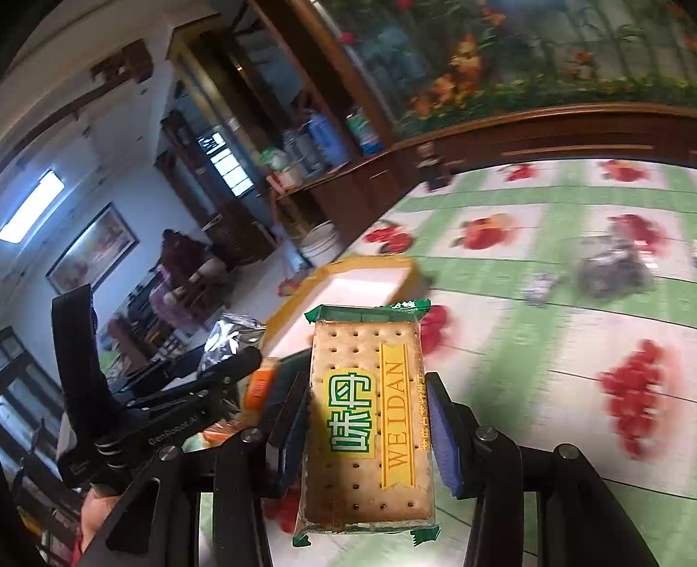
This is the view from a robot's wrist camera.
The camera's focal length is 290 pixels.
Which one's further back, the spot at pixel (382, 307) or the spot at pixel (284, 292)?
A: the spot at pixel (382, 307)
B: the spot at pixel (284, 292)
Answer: B
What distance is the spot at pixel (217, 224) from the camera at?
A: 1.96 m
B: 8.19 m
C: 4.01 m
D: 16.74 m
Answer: C
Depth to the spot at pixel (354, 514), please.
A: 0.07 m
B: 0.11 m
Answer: A
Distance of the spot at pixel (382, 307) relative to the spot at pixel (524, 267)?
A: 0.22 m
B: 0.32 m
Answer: A
